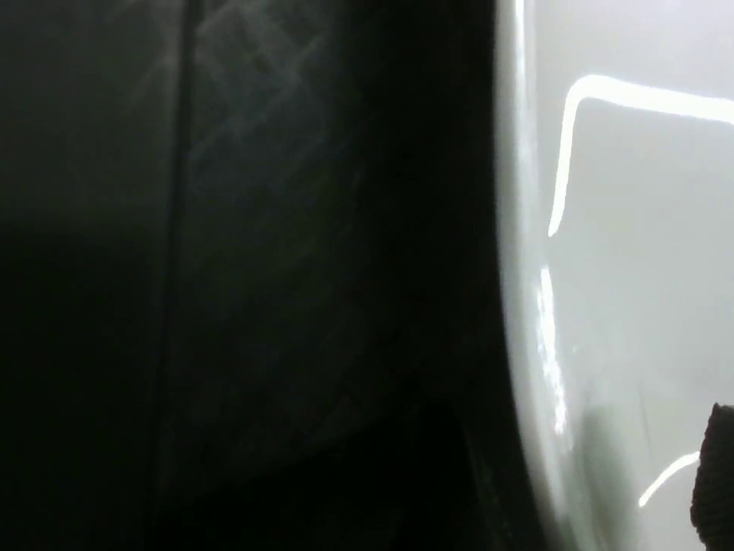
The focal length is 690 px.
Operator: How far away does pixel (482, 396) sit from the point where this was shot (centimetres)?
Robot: 12.0 centimetres.
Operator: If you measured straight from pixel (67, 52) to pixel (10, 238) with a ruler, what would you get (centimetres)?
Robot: 2.1 centimetres.
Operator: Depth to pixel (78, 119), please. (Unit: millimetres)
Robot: 75 millimetres.
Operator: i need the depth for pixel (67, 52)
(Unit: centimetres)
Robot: 7.3 centimetres.
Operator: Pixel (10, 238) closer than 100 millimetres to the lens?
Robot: Yes.
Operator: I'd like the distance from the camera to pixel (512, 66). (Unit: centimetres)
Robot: 11.6 centimetres.
